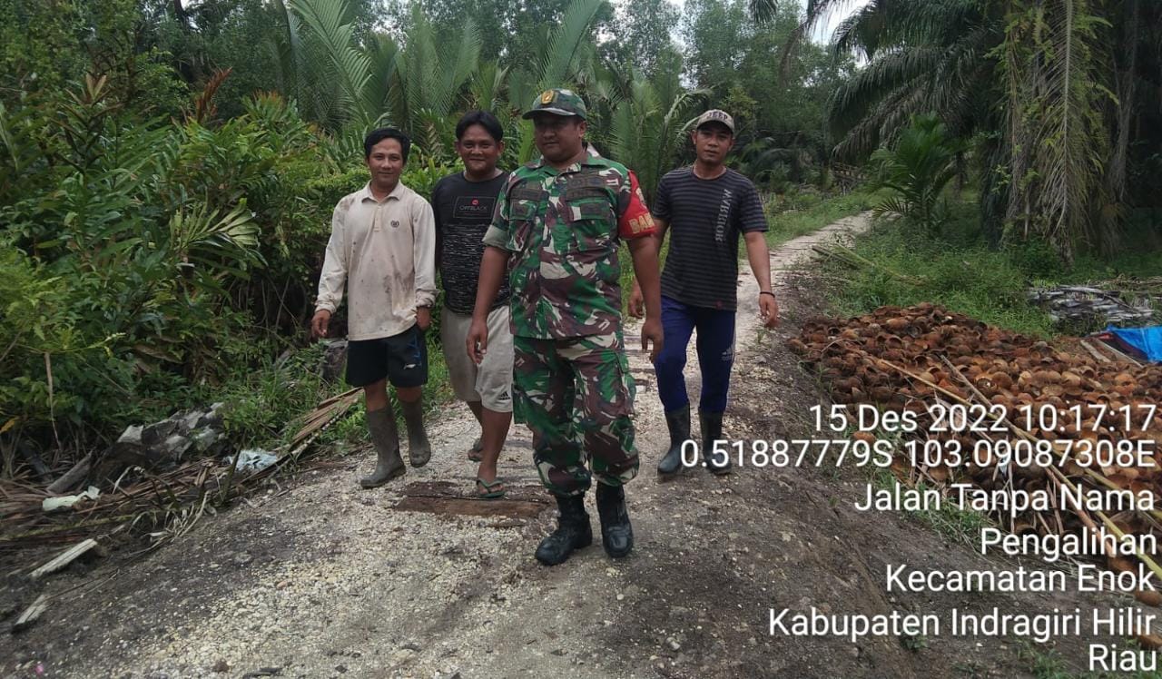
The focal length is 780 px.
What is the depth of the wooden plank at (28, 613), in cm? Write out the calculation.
Opposite edges: (13, 631), (49, 597)
Real size: about 18.2 cm
Size in pixels = sqrt((49 - 13)^2 + (631 - 597)^2) = 50 px
Distance from the camera = focal length * real size / size in pixels = 780 * 18.2 / 50 = 283.9 cm
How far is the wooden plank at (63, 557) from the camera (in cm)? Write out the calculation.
Opposite edges: (31, 579), (95, 539)
Real size: about 31.6 cm
Size in pixels = sqrt((95 - 31)^2 + (579 - 539)^2) = 75 px
Distance from the camera = focal length * real size / size in pixels = 780 * 31.6 / 75 = 328.6 cm
